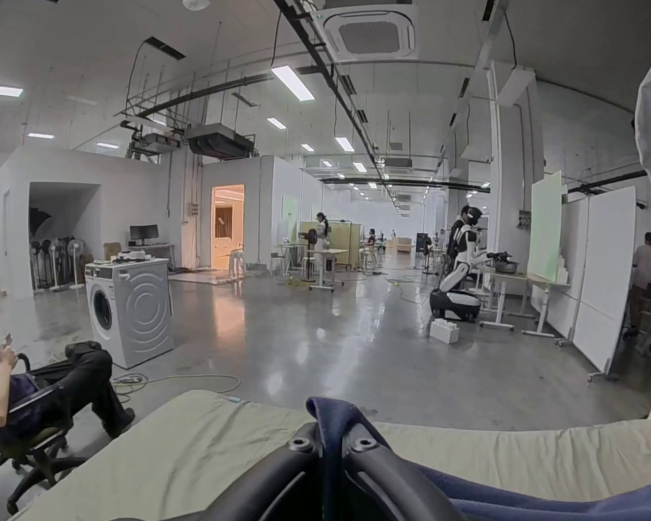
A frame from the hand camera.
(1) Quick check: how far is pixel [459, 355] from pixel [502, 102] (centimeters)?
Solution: Somewhere around 409.5cm.
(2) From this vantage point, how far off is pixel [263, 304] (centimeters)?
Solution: Roughly 426.0cm from the viewpoint.
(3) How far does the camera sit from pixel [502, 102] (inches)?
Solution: Estimated at 147.6in.
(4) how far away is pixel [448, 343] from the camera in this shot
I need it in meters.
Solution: Pixel [448, 343] sits about 2.795m away.
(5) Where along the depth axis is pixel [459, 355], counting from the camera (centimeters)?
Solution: 245.9cm from the camera.
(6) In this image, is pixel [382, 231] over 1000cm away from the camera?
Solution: No.
